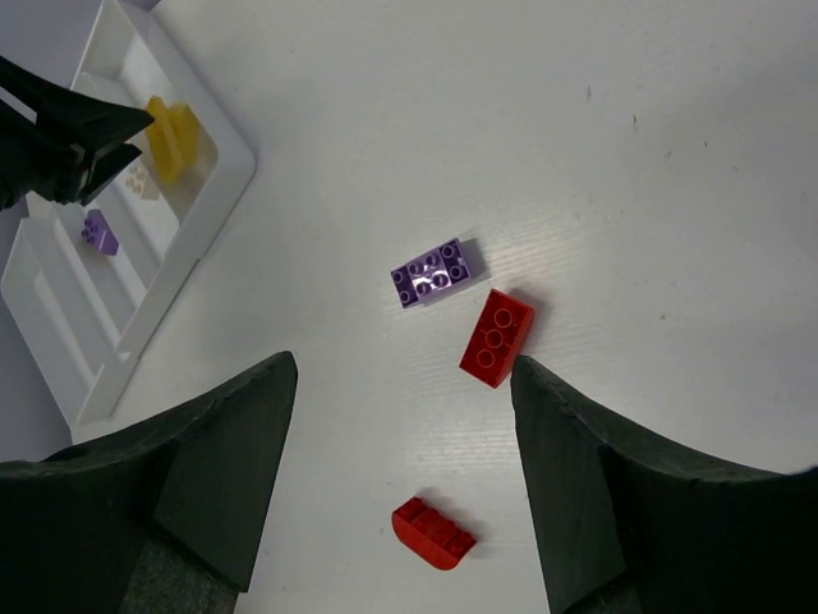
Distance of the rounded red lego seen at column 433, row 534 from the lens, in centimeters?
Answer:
Somewhere near 38.5 centimeters.
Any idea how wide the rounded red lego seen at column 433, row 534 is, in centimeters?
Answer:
I'd estimate 3.6 centimeters.
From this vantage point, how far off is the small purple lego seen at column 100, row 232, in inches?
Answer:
The small purple lego seen at column 100, row 232 sits about 24.0 inches away.
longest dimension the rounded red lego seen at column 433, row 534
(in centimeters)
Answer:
I'd put the rounded red lego seen at column 433, row 534 at 6.2 centimeters.
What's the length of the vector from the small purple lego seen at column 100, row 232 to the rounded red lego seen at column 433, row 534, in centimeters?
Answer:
I get 53.2 centimeters.
